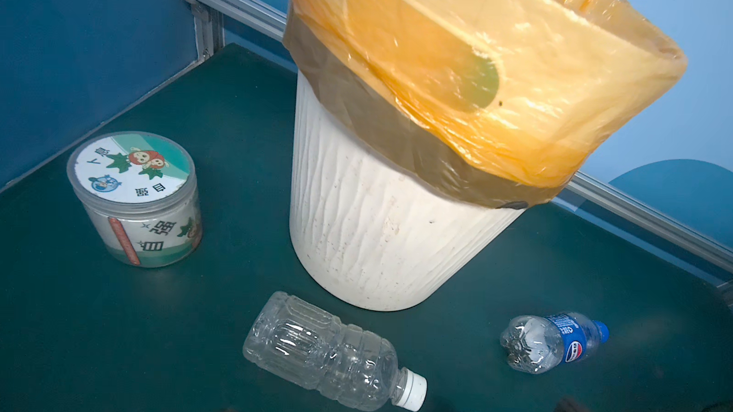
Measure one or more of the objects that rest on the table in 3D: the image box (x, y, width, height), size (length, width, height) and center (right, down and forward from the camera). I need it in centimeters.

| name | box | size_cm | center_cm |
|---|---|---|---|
| round plastic jar | [67, 132, 135, 135] | [7.7, 7.6, 8.6] | [-19.4, 0.3, 29.3] |
| clear plastic bottle | [243, 292, 184, 120] | [15.4, 5.0, 5.9] | [-2.5, 13.4, 26.5] |
| clear plastic bottle | [500, 312, 109, 62] | [12.8, 5.3, 5.8] | [22.1, 15.9, 34.4] |

